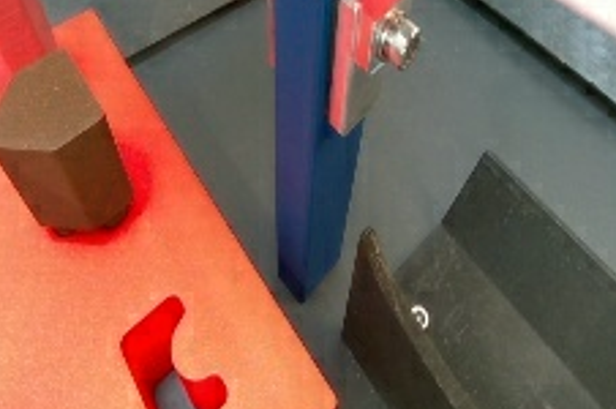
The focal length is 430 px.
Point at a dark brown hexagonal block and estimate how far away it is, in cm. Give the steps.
Pixel: (50, 132)
Opposite edges: (12, 180), (108, 123)
Size in pixels = sqrt((108 - 12)^2 + (180 - 123)^2) = 112 px
Physical size: about 4.1 cm
Distance from the camera = focal length * physical size / size in pixels = 430 * 4.1 / 112 = 15.7 cm
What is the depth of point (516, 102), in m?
0.303
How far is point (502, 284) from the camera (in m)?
0.225
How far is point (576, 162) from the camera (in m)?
0.277
